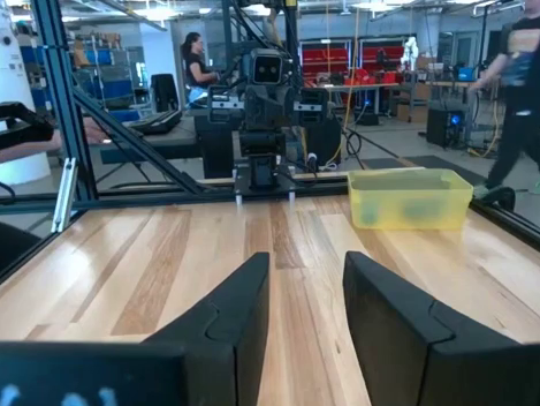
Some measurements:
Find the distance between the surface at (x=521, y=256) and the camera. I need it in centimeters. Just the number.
50.1
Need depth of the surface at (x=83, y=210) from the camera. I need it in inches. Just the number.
29.3
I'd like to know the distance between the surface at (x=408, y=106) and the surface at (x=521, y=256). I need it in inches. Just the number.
167.7
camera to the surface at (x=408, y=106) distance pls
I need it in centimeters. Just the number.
438.9
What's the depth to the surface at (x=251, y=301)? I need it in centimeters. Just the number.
7.4
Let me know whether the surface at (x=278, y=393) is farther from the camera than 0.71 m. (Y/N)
N
